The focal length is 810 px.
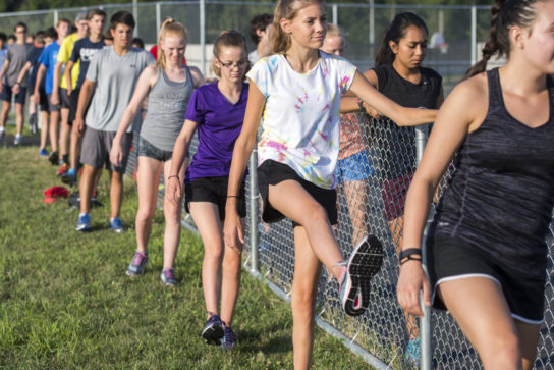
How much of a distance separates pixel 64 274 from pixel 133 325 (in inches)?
58.2

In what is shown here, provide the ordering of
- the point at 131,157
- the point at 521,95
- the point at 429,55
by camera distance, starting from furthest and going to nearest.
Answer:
the point at 429,55 > the point at 131,157 > the point at 521,95

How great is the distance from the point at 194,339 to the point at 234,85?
1.62 m

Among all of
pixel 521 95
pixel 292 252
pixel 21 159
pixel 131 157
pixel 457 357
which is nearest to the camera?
pixel 521 95

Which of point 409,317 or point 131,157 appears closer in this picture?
point 409,317

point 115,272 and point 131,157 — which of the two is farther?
point 131,157

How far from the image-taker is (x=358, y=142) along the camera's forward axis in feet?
17.0

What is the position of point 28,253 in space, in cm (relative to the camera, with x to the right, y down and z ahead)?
(-223, 61, 728)

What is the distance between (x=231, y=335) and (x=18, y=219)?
459 cm

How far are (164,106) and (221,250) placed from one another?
1.73 meters

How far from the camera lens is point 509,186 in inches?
112

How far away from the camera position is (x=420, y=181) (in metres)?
2.85

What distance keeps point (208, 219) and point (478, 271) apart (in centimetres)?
265

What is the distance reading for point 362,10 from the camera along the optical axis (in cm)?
2469

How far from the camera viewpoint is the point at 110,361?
472cm

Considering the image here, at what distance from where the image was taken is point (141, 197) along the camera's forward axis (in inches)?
261

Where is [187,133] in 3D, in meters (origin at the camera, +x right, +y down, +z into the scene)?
(-0.57, -0.33, 5.22)

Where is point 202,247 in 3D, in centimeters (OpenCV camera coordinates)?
(-69, 57, 746)

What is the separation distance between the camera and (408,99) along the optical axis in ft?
16.8

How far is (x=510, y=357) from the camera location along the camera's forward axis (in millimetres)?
2579

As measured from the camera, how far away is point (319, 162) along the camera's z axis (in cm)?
388

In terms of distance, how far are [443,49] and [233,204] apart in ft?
68.8

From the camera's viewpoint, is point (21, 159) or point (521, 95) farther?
point (21, 159)
